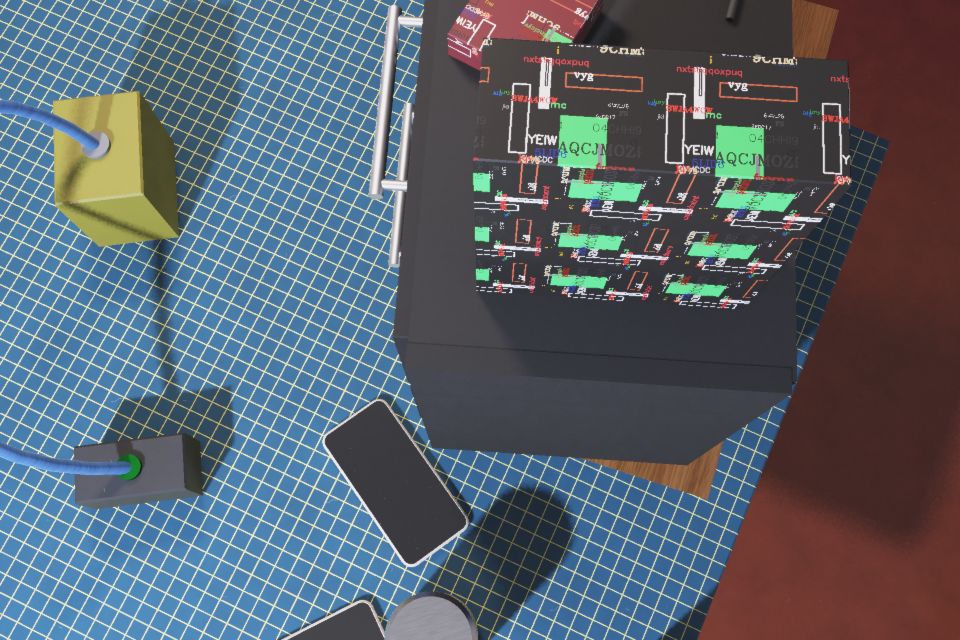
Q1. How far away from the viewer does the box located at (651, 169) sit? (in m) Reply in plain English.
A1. The camera is separated from the box located at (651, 169) by 0.456 m.

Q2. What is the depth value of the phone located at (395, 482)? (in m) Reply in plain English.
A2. Relative to the camera, the phone located at (395, 482) sits at a depth of 0.947 m.

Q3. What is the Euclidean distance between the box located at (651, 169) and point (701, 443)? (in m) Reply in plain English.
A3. The box located at (651, 169) and point (701, 443) sit about 0.425 m from each other.

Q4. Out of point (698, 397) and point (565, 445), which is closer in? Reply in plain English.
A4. In this photo, of point (698, 397) and point (565, 445), the one closer to the camera is point (698, 397).

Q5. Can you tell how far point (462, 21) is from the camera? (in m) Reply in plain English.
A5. The picture puts point (462, 21) at a depth of 0.670 m.

